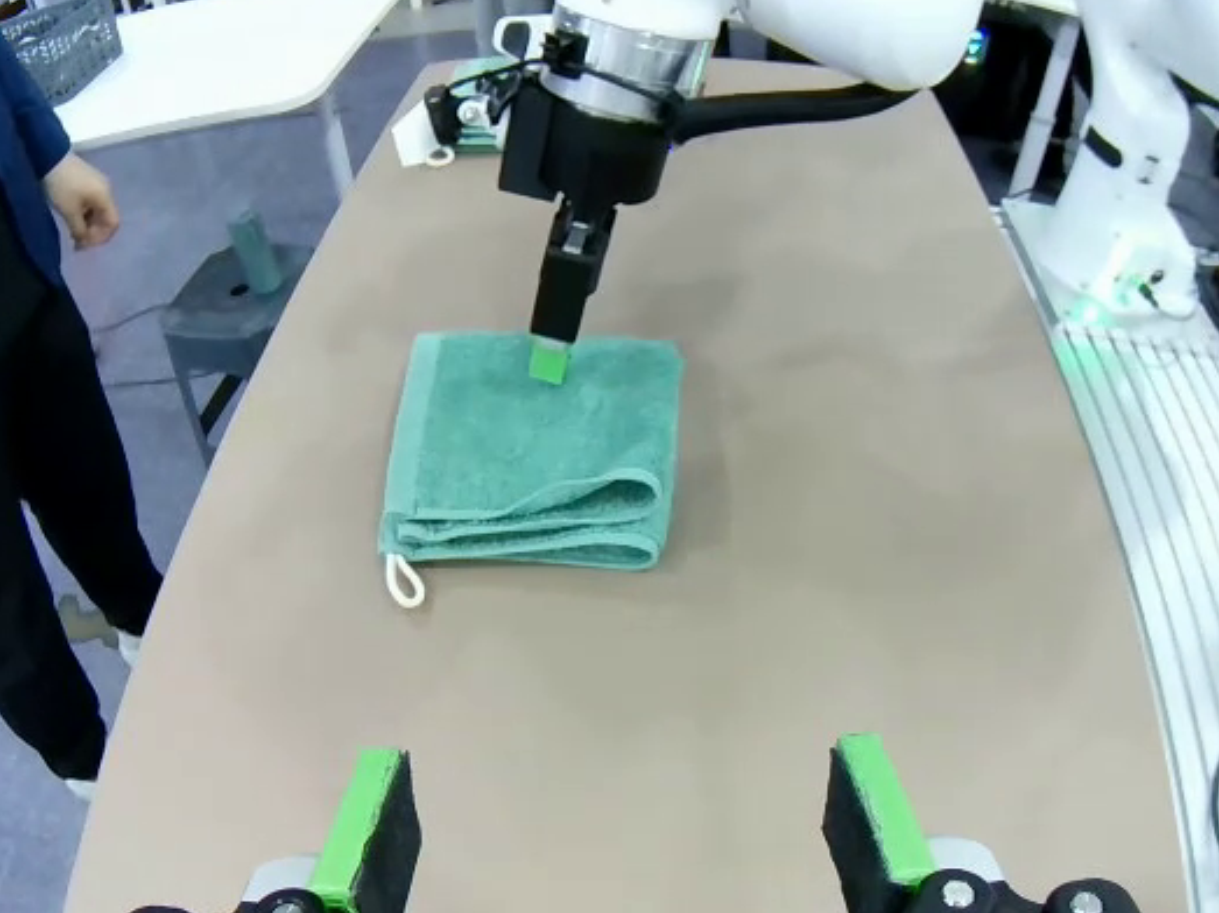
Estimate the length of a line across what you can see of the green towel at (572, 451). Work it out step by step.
Real size ≈ 18.0 cm
Endpoints: (394, 443), (675, 457)
Apparent size = sqrt((675 - 394)^2 + (457 - 443)^2) = 281 px
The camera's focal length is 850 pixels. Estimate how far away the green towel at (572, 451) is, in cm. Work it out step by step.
Depth = focal length * real size / apparent size = 850 * 18.0 / 281 = 54.4 cm
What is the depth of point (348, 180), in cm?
126.1
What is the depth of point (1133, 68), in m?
0.633
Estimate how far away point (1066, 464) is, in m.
0.519
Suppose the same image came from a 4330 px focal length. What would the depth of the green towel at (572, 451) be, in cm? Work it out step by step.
Depth = focal length * real size / apparent size = 4330 * 18.0 / 281 = 277.4 cm
